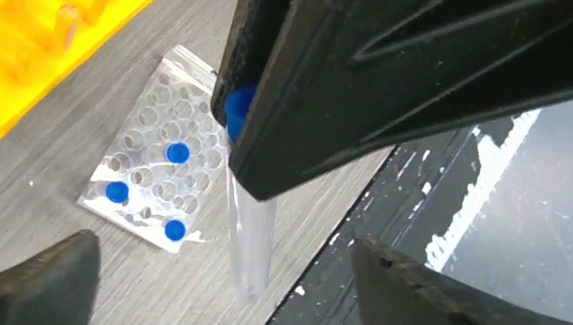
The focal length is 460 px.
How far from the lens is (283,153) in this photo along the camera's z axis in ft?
0.29

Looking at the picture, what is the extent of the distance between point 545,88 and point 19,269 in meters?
0.11

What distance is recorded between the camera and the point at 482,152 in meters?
0.54

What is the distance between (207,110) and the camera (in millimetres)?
368

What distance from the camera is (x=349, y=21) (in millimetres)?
70

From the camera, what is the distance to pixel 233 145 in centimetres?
9.5

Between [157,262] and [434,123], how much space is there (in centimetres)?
29.8

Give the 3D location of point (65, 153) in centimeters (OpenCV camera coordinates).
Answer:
(-15.8, -0.7, 31.5)

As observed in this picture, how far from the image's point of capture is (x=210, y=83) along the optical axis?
34.0cm

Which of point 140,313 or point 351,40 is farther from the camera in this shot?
point 140,313

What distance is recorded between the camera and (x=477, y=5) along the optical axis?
72 millimetres

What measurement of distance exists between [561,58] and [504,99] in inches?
0.42

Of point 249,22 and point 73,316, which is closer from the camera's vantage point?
point 249,22

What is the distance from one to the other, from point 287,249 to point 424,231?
0.533ft

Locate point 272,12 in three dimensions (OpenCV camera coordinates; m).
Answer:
(-0.003, -0.028, 0.088)

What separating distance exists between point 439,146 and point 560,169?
20.9cm

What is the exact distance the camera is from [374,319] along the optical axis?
0.13 metres

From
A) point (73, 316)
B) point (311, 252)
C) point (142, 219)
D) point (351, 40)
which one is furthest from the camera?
point (311, 252)

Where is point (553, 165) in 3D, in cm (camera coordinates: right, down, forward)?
(32.4, 0.4, 60.6)

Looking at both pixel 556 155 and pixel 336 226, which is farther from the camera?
pixel 556 155

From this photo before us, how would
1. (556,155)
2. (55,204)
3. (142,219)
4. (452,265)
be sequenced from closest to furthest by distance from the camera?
(55,204) → (142,219) → (452,265) → (556,155)

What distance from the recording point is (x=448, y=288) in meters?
0.10
